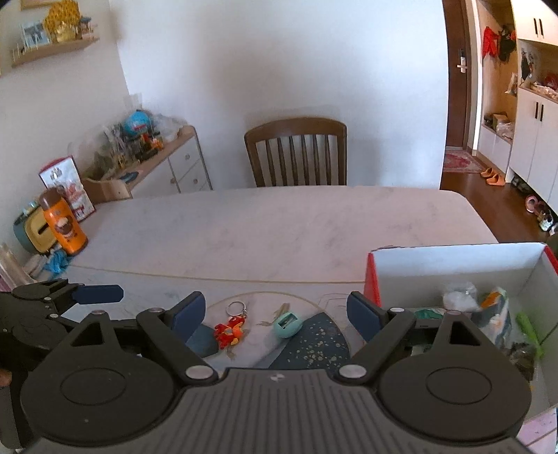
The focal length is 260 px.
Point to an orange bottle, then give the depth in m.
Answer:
(62,227), 0.509 m

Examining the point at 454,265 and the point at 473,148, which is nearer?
the point at 454,265

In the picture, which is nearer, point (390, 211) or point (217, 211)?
point (390, 211)

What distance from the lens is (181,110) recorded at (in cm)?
118.5

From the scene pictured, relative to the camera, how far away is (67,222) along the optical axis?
52.0 cm

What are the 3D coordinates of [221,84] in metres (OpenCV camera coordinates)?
(-0.264, -0.709, 1.085)

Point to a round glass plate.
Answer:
(314, 343)

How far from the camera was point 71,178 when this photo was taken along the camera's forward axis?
0.64 m

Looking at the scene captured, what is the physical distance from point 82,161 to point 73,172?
0.23m

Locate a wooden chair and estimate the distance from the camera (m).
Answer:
[296,153], 1.180 m

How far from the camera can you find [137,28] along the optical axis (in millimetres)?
884

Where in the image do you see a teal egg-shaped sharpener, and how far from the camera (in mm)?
[287, 324], 326 mm

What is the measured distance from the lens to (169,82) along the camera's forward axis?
108.9 cm

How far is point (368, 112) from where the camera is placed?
1080 mm

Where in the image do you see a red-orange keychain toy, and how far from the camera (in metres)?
(230, 330), 0.330 metres

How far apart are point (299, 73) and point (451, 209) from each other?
0.90 metres

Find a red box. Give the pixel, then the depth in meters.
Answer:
(464, 262), 0.261 meters

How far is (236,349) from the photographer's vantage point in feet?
1.05

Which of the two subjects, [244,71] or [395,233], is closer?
[395,233]

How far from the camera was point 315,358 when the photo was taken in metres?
0.29

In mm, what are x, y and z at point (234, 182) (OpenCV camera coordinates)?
(-237, -281, 1418)

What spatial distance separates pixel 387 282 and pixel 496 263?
0.16m

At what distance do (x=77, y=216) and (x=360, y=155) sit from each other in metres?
1.26
